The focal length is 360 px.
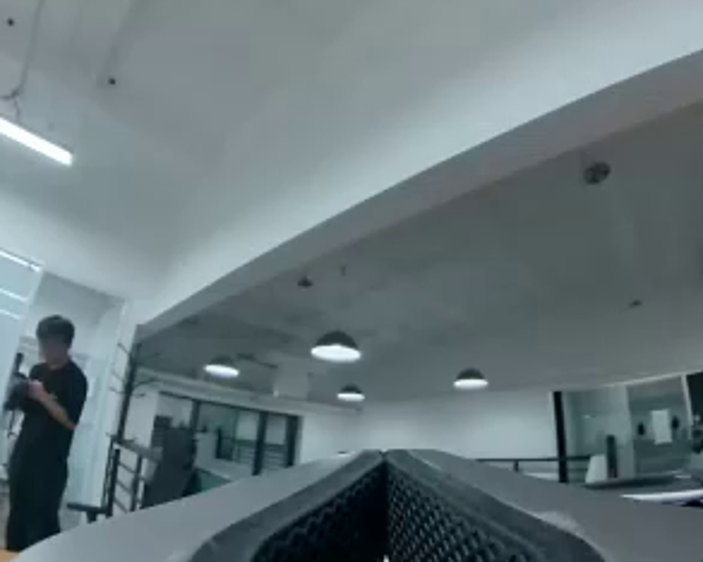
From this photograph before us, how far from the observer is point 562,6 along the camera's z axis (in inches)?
44.78

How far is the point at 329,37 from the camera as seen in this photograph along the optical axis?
2418mm

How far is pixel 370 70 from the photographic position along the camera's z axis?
201.7 cm

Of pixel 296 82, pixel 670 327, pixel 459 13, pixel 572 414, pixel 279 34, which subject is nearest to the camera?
pixel 459 13

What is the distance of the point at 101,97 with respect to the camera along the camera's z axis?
2.847 meters

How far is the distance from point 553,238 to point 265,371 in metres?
5.336

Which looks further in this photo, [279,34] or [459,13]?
[279,34]

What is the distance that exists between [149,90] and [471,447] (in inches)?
293.33

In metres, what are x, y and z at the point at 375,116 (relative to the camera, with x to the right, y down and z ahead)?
(0.114, -0.832, 1.734)

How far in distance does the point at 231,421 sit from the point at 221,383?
1.196 meters

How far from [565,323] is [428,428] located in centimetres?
357.3

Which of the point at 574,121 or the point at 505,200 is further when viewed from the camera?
the point at 505,200

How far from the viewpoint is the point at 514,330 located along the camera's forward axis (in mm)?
5773

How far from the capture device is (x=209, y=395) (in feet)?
21.280

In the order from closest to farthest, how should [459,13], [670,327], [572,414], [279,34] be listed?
[459,13], [279,34], [670,327], [572,414]

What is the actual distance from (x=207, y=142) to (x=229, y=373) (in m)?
3.812

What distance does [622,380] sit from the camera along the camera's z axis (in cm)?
603.1

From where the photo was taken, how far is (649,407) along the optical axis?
18.445ft

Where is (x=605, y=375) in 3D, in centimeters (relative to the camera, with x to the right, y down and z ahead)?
(521.1, 199.0, 637.1)

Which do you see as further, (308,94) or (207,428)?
(207,428)

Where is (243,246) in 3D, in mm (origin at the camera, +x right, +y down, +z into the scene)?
(-689, -220, 2273)

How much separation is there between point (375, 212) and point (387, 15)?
1.690 m

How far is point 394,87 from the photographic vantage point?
173.0 centimetres
